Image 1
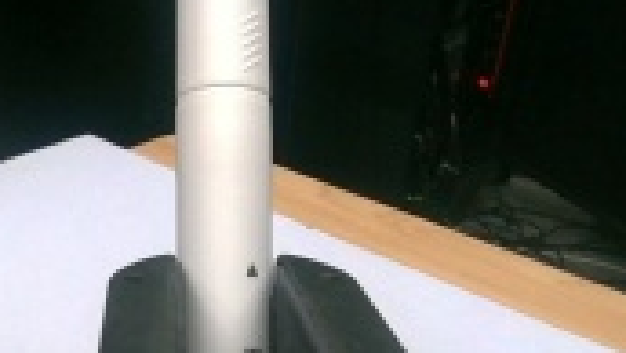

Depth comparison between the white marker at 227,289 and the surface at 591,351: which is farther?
the surface at 591,351
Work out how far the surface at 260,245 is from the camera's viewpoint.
roughly 9.1 centimetres
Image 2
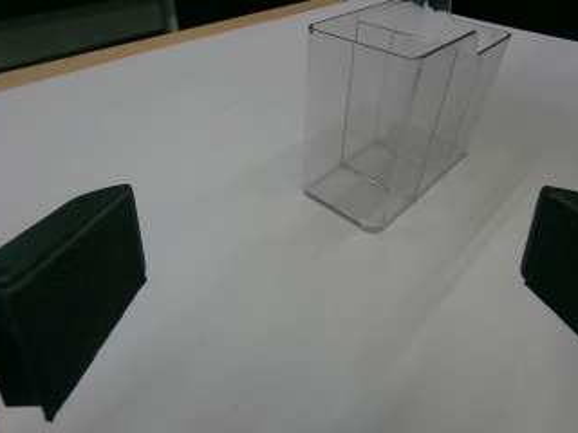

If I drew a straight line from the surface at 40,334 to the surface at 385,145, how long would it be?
roughly 16.8 centimetres
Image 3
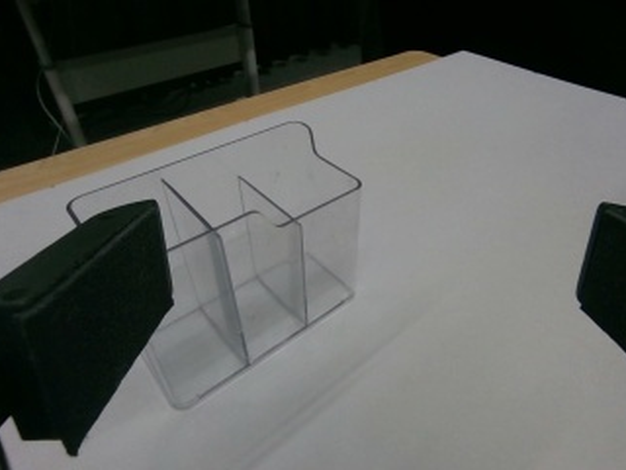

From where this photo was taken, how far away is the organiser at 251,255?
roughly 19.7 centimetres
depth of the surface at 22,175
roughly 44.7 centimetres
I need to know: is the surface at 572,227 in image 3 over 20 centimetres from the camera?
yes
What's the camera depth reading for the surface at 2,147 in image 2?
roughly 29.9 centimetres
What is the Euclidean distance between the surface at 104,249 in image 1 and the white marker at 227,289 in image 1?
roughly 36.2 centimetres
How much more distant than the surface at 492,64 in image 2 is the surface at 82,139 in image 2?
roughly 7.4 centimetres
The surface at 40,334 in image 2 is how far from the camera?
roughly 6.2 centimetres
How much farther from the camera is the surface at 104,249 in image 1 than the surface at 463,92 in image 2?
21.4 centimetres
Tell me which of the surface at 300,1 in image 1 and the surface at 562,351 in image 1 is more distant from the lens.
the surface at 300,1 in image 1
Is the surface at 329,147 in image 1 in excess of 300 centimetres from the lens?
no
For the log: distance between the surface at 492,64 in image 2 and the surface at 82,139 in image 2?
roughly 29.5 centimetres
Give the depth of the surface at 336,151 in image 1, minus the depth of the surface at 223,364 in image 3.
153.0 centimetres
